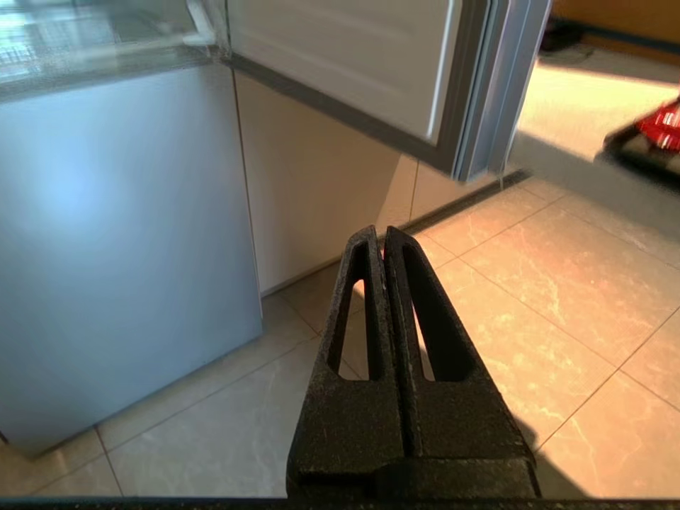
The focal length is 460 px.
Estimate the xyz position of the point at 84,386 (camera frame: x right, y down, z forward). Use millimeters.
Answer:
(-556, 286, 1018)

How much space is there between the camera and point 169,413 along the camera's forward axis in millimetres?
1138

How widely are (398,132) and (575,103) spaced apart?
215 millimetres

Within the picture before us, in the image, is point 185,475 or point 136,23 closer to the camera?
point 136,23

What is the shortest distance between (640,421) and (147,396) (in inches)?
48.38

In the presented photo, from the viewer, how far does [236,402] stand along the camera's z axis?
1.165 m

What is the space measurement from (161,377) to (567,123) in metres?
1.043

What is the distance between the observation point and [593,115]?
1.660 ft

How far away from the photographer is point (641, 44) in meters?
0.676

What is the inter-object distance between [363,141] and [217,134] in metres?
0.463

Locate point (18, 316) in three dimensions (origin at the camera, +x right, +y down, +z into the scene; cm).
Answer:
(-57.8, 11.0, 84.0)

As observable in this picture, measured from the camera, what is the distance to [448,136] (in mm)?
457

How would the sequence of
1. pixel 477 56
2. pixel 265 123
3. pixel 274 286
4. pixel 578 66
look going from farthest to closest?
1. pixel 274 286
2. pixel 265 123
3. pixel 578 66
4. pixel 477 56

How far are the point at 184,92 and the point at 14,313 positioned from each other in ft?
1.633

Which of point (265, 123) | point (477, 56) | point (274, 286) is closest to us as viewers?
point (477, 56)

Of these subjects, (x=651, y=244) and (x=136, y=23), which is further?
(x=651, y=244)

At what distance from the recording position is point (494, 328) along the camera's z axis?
4.433 ft

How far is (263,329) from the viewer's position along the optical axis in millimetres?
1294

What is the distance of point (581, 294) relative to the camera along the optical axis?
4.786 feet

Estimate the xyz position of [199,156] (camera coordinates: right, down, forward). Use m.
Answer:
(-0.268, -0.191, 0.893)

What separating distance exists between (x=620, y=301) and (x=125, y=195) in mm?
1427

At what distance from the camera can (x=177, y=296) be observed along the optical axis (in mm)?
1036

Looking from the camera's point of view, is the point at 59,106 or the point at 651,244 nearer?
the point at 59,106
